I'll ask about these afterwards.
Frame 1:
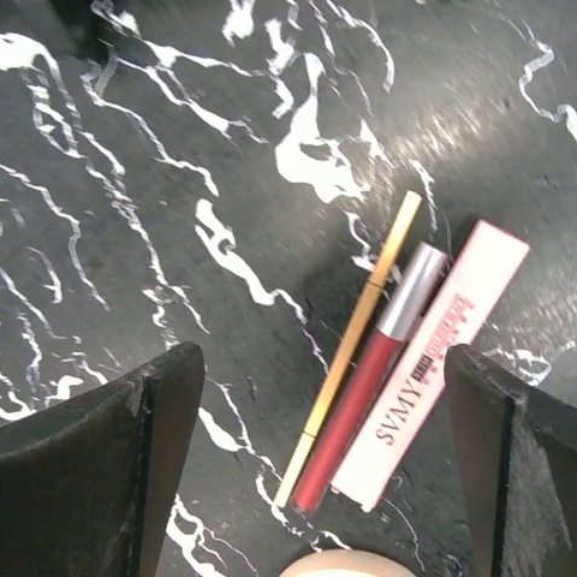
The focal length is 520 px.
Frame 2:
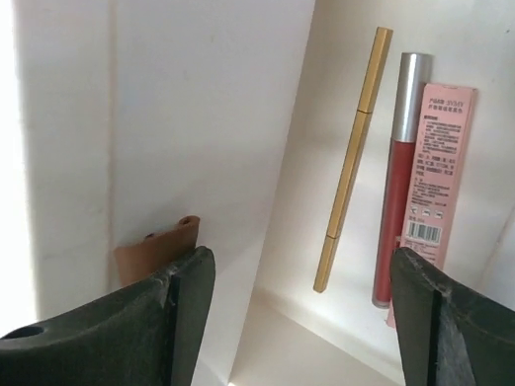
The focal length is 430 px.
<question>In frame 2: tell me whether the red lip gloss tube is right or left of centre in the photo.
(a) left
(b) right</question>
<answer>(b)</answer>
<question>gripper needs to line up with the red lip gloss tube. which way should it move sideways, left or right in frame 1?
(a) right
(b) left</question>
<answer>(a)</answer>
